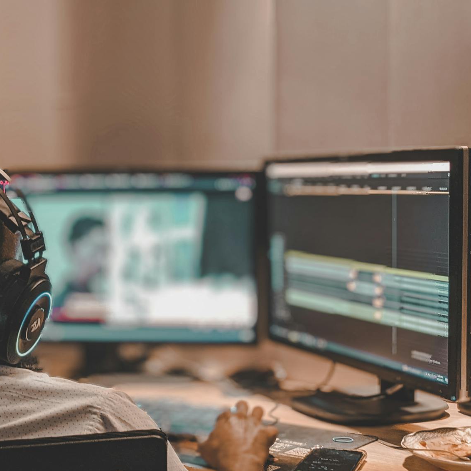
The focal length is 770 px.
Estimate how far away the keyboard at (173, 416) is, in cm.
152.7
